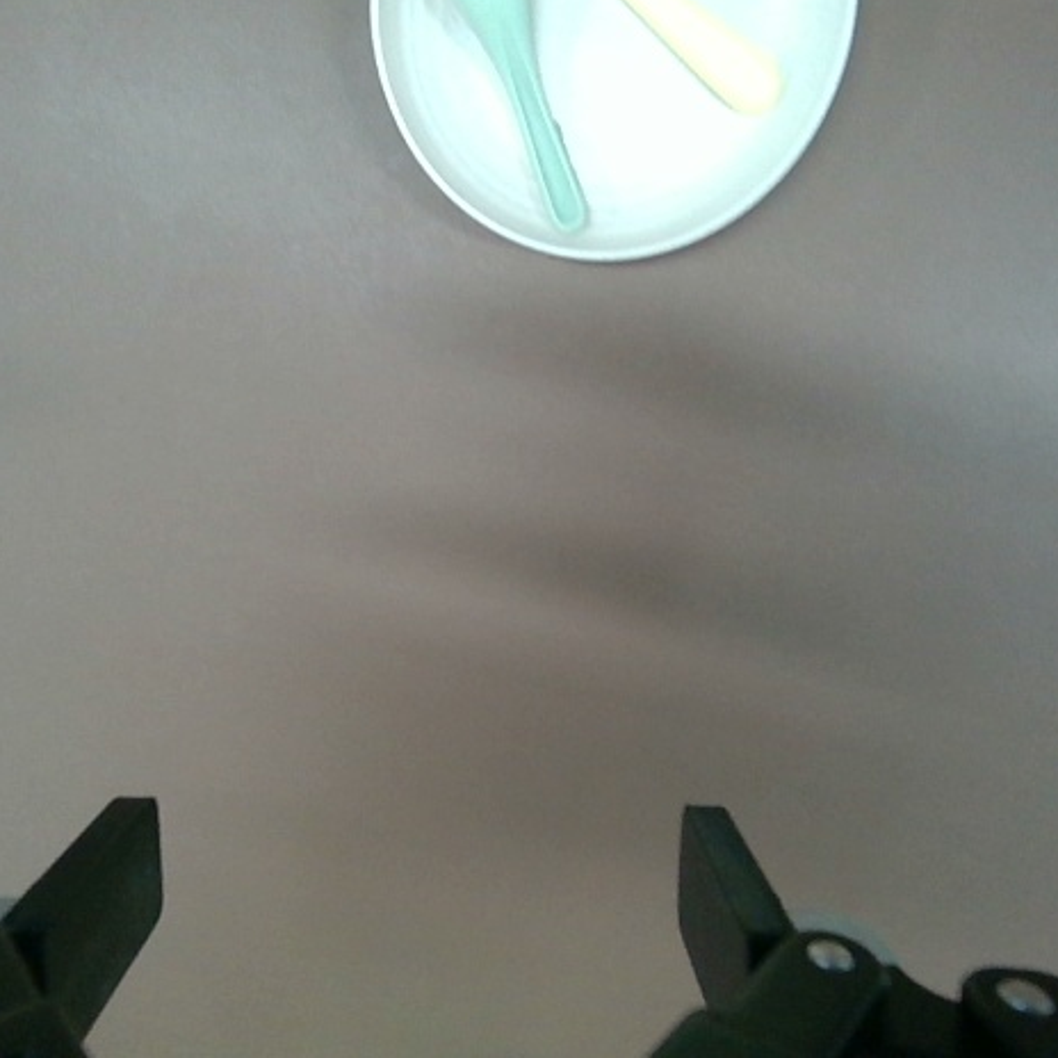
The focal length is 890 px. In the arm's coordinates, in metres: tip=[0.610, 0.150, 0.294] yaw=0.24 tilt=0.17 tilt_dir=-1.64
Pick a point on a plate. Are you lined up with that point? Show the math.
Plate: pixel (676, 167)
Where the gripper would land: (485, 501)
Offset right in the image: about 0.090 m
Offset up in the image: about 0.156 m
Image right, in the arm's axes = (cos(yaw), sin(yaw)) = (cos(0.24), sin(0.24)) = (0.971, 0.238)
Image up, in the arm's axes = (-sin(yaw), cos(yaw)) = (-0.238, 0.971)
Move = offset right * image right + offset up * image up = 0.090 * (0.971, 0.238) + 0.156 * (-0.238, 0.971) = (0.050, 0.173) m
Target = tip + move = (0.610, 0.150) + (0.050, 0.173) = (0.660, 0.323) m
Length of the move = sqrt(0.050^2 + 0.173^2) = 0.180 m
Lined up (within 0.02 m)? 0.180 >= 0.02, so no
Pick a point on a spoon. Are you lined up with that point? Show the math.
Spoon: pixel (730, 64)
Where the gripper would land: (485, 501)
Offset right in the image: about 0.111 m
Offset up in the image: about 0.198 m
Image right, in the arm's axes = (cos(yaw), sin(yaw)) = (cos(0.24), sin(0.24)) = (0.971, 0.238)
Image up, in the arm's axes = (-sin(yaw), cos(yaw)) = (-0.238, 0.971)
Move = offset right * image right + offset up * image up = 0.111 * (0.971, 0.238) + 0.198 * (-0.238, 0.971) = (0.061, 0.219) m
Target = tip + move = (0.610, 0.150) + (0.061, 0.219) = (0.671, 0.369) m
Length of the move = sqrt(0.061^2 + 0.219^2) = 0.227 m
Lined up (within 0.02 m)? 0.227 >= 0.02, so no
